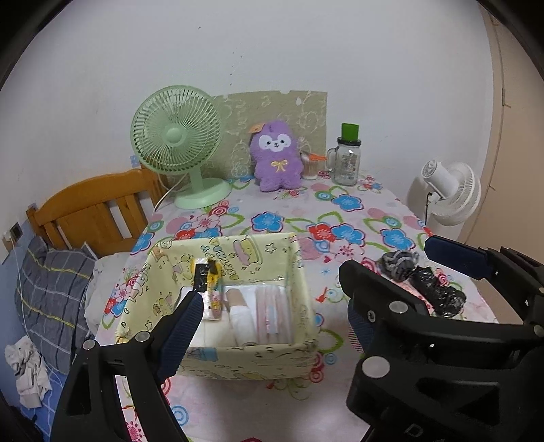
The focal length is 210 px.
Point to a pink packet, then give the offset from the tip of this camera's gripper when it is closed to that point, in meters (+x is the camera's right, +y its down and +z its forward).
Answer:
(272, 312), offset (-0.002, 0.063, 0.131)

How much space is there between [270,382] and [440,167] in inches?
33.20

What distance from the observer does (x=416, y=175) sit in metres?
0.757

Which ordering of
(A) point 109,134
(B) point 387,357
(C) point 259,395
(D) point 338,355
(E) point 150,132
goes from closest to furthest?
(B) point 387,357, (C) point 259,395, (D) point 338,355, (E) point 150,132, (A) point 109,134

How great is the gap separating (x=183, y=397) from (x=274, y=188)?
0.524m

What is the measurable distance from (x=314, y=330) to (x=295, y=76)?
66.9 cm

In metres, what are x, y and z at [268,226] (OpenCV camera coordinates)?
(-0.011, -0.023, 0.444)

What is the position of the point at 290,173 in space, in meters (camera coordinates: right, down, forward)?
(0.046, -0.177, 0.558)

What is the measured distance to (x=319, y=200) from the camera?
52.6 cm

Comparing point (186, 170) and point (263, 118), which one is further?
point (263, 118)

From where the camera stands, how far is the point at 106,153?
526mm

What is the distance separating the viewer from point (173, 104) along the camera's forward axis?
0.336 m

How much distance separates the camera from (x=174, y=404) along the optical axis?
0.170m

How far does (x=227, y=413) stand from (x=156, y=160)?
1.592 feet

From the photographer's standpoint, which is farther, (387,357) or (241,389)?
(241,389)

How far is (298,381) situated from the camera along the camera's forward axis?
201 mm

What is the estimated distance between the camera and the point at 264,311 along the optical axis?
263mm

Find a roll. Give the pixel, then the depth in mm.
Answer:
[241,316], 249 mm

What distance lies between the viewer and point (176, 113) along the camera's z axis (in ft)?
1.138

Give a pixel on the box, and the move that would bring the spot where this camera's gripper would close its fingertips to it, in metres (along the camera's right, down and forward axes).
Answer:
(217, 353), offset (-0.045, 0.057, 0.013)

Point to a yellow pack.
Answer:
(207, 275)
